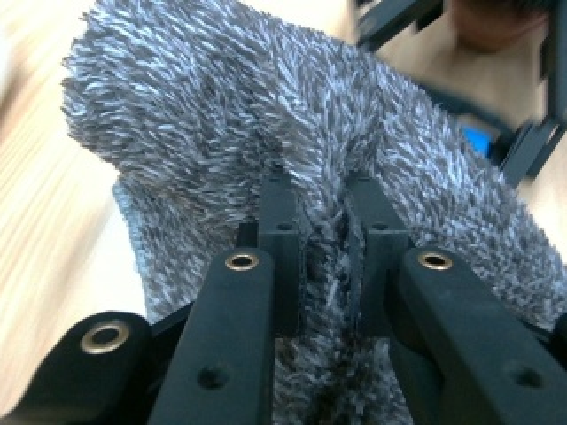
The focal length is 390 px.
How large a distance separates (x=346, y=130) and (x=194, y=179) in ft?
0.159

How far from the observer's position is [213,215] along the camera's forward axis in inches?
4.76

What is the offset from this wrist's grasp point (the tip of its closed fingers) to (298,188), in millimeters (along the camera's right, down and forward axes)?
(-8, -8, -8)

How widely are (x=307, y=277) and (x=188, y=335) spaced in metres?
0.044

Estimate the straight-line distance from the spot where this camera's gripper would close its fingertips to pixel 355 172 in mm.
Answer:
17

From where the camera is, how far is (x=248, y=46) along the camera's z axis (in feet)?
0.362

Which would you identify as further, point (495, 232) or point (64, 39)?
point (64, 39)

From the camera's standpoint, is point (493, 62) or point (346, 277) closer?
point (346, 277)

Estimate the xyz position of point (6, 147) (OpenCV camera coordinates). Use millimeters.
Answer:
(-138, -32, 193)

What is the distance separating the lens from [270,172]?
0.383 ft

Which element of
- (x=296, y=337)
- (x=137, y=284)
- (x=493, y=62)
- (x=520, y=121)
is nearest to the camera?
(x=296, y=337)

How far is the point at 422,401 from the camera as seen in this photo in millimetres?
68

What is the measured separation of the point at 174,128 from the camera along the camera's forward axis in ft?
0.376

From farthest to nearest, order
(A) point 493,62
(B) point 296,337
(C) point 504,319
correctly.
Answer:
(A) point 493,62 > (B) point 296,337 > (C) point 504,319

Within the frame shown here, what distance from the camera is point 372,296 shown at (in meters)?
0.090

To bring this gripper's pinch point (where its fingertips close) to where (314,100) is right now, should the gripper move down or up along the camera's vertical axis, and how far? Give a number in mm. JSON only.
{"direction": "up", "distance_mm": 34}

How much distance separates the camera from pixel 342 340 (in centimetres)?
9.4

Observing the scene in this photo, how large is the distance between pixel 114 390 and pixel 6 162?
7.22 inches

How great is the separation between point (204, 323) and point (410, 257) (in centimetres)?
4.3

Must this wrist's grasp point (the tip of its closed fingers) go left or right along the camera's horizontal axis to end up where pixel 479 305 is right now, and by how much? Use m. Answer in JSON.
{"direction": "right", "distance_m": 0.021}

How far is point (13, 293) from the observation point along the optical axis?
156 mm

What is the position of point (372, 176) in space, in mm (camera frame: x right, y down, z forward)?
(27, -11, 116)

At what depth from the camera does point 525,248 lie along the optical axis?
4.30 inches

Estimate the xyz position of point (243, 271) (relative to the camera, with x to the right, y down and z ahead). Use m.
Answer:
(-0.008, 0.012, 0.075)

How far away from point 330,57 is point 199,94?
0.134 ft

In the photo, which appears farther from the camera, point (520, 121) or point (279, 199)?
point (520, 121)
